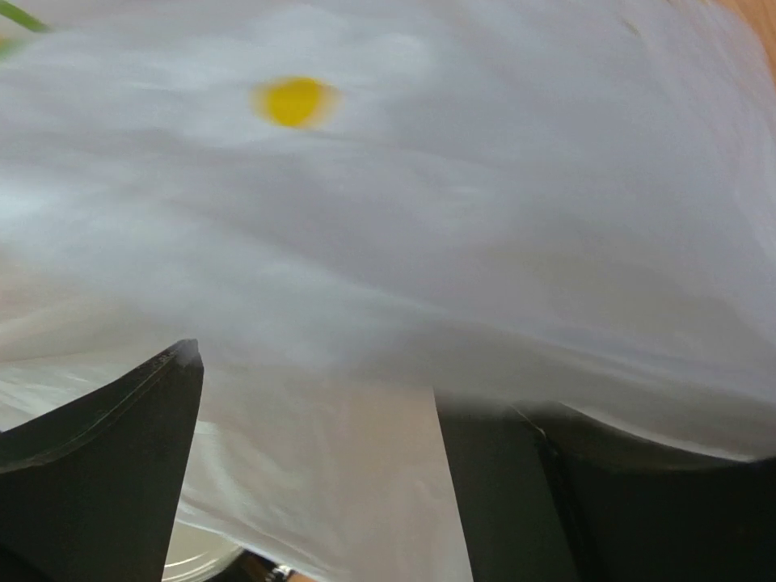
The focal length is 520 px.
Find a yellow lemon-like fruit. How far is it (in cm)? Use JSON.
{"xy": [295, 99], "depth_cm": 29.6}
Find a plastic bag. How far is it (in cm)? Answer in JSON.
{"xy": [449, 196], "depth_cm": 30.4}
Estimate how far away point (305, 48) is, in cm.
29.2
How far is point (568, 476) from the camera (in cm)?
6.7
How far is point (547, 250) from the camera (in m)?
0.306
